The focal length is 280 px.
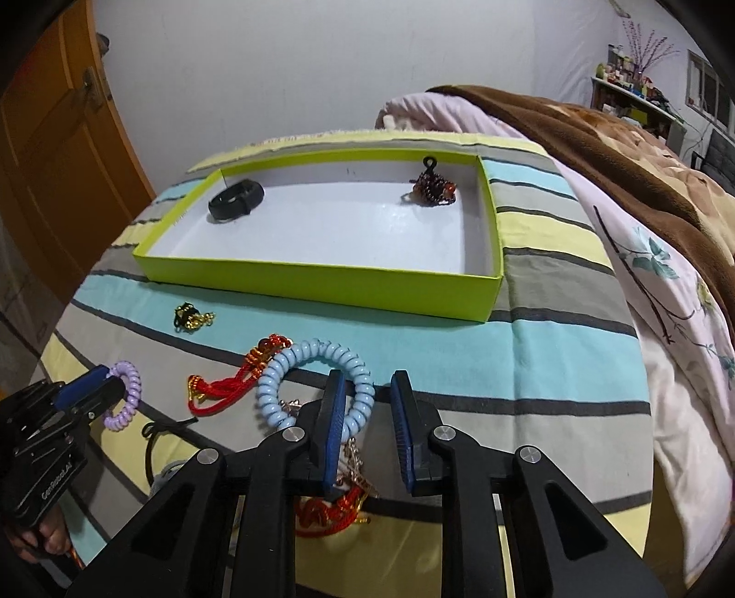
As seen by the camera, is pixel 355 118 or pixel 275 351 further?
pixel 355 118

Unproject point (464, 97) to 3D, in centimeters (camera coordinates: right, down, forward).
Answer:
(21.5, -45.6, 45.9)

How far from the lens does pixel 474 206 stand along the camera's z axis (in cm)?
20.2

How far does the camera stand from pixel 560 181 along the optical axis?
0.227 m

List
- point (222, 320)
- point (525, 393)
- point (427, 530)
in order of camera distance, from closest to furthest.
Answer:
1. point (427, 530)
2. point (525, 393)
3. point (222, 320)

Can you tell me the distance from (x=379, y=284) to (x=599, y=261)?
0.551 ft

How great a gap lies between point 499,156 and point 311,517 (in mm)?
350

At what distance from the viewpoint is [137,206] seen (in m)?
0.756

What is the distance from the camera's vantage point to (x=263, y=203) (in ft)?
0.816

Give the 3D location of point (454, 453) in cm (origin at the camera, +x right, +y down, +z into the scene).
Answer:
(2.4, 3.9, 6.7)

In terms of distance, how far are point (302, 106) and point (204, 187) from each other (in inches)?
41.10

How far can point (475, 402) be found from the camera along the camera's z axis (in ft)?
0.386

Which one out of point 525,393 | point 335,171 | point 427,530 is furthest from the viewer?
point 335,171

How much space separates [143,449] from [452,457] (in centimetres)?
16.9

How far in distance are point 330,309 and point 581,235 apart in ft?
0.656

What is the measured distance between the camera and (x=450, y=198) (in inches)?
8.30

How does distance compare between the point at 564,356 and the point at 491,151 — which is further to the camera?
the point at 491,151

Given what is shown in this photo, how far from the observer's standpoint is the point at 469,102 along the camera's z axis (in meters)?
0.444

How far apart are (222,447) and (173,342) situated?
0.089m

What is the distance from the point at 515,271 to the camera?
0.156 meters

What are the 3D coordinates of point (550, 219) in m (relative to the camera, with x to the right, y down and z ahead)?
(0.148, -0.071, 0.183)

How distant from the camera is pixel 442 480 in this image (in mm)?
63

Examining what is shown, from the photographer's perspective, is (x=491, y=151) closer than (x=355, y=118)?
Yes
